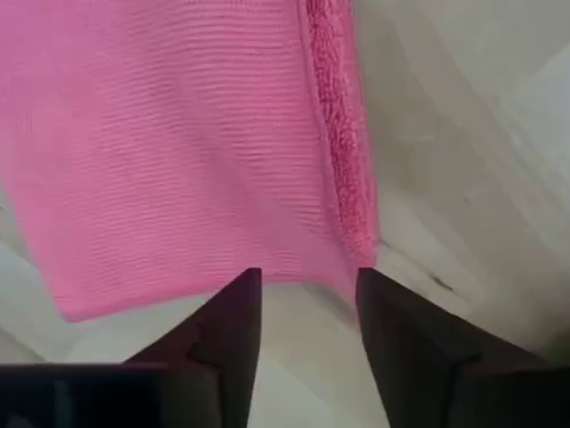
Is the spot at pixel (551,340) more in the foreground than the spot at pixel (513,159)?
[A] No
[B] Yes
A

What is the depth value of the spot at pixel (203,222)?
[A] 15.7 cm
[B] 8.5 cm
A

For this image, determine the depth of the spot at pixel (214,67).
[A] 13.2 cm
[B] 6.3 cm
A

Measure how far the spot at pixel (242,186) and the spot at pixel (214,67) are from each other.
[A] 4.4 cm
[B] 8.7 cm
A

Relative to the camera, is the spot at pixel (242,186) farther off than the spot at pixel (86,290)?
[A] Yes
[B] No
B

